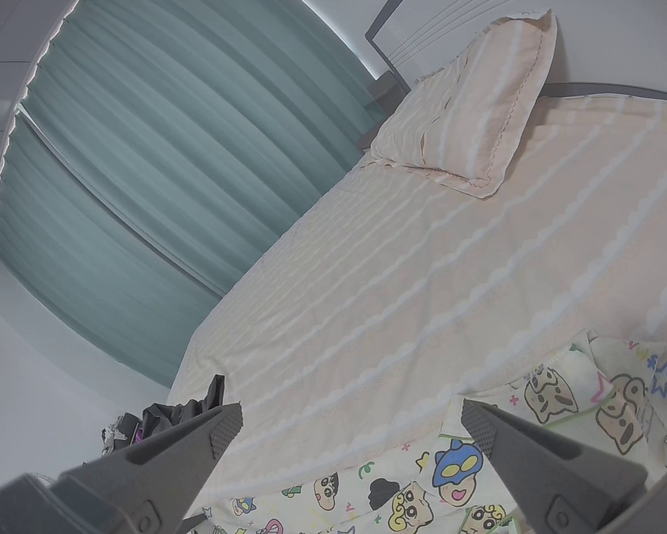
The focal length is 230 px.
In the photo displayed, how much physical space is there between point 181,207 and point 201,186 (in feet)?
0.67

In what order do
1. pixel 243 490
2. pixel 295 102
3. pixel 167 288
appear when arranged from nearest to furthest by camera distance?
1. pixel 243 490
2. pixel 295 102
3. pixel 167 288

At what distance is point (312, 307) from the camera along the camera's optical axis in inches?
19.29

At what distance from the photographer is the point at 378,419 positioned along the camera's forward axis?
0.22 m

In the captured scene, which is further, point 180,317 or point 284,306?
point 180,317

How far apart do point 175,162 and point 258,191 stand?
564mm

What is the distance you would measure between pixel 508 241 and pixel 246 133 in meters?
1.45

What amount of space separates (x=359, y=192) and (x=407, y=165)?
21.6cm

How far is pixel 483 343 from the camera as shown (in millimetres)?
198

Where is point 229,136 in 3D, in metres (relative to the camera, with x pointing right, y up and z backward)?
(-0.614, 0.774, -1.249)

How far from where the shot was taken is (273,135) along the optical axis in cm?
128.6

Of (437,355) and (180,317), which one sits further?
(180,317)

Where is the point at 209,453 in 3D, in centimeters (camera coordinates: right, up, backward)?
(-4.5, -6.4, -6.2)

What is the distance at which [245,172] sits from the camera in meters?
1.36

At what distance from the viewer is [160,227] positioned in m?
1.41

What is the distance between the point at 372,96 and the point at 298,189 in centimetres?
73.2

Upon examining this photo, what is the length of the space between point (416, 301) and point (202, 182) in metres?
1.51

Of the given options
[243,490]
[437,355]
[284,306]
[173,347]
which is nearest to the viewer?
[437,355]

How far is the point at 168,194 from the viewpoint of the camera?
1331mm

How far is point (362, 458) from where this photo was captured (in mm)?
202

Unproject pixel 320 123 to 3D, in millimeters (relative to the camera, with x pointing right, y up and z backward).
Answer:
(-82, 853, -1297)

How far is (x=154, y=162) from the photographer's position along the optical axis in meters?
1.22

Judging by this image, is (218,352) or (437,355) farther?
(218,352)
